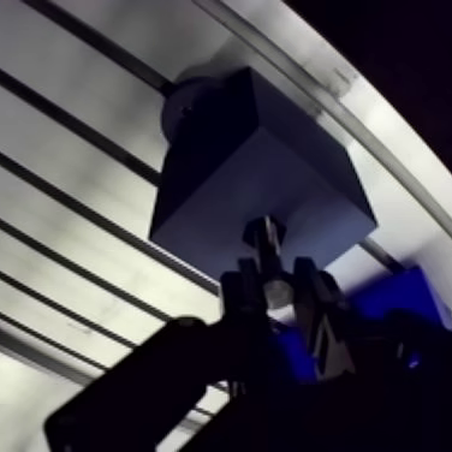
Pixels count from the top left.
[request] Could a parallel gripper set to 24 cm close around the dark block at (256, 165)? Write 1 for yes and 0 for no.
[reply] 1
